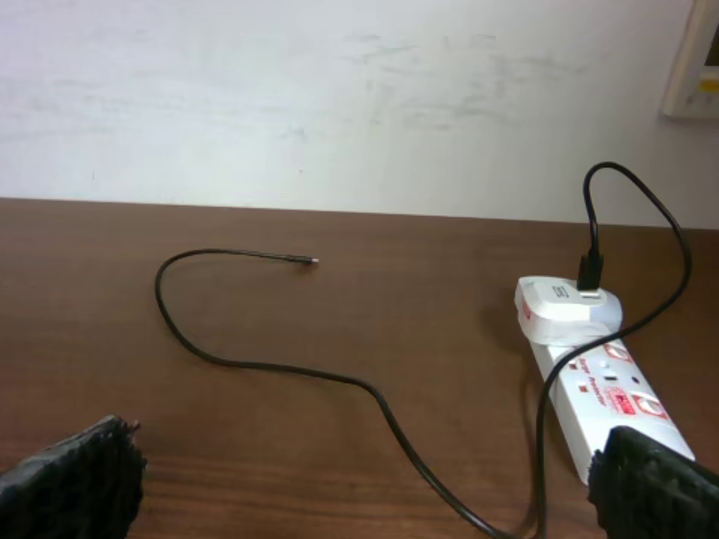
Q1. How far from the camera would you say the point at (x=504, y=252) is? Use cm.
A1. about 54.8 centimetres

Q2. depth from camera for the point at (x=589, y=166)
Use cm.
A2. about 58.8 centimetres

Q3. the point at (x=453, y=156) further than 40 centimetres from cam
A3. yes

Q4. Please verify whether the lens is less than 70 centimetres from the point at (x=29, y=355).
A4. yes

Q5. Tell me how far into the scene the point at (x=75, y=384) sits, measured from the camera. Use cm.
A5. about 35.1 centimetres

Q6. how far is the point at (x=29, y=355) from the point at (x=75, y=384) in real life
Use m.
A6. about 0.060 metres

